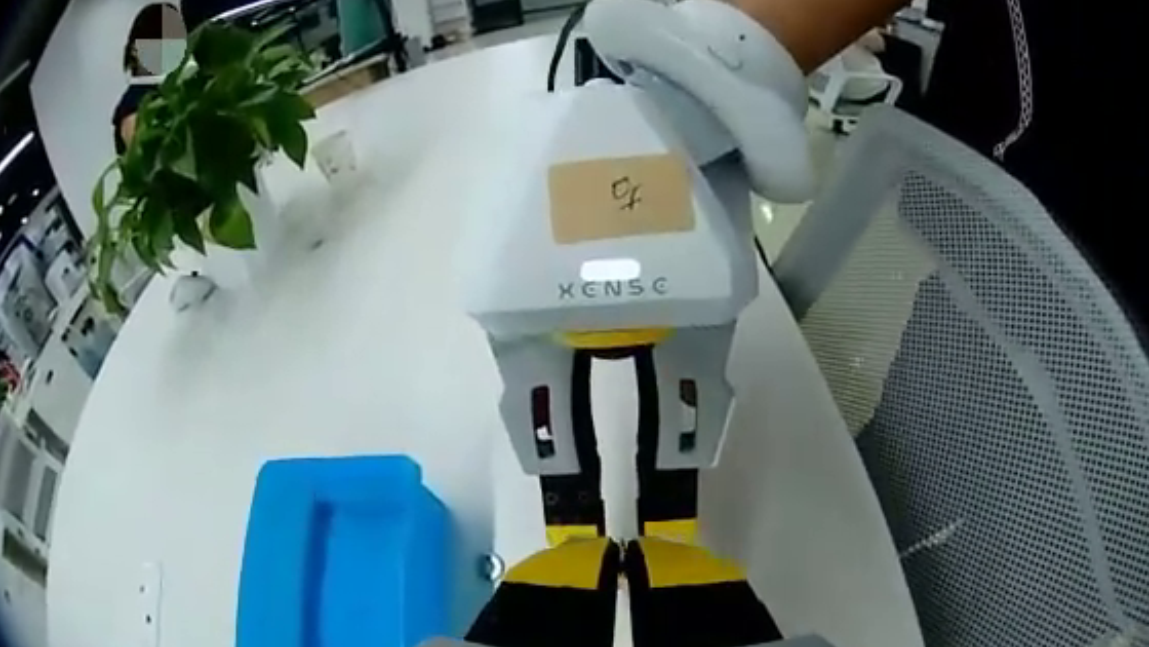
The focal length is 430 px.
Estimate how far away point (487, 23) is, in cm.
453.8
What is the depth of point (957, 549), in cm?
20.3
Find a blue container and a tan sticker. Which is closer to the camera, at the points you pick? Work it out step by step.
Blue container: at (345, 586), depth ≈ 19.0 cm
Tan sticker: at (618, 196), depth ≈ 7.3 cm
Compare the depths: 7.3 < 19.0
Answer: tan sticker
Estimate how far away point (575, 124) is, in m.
0.075
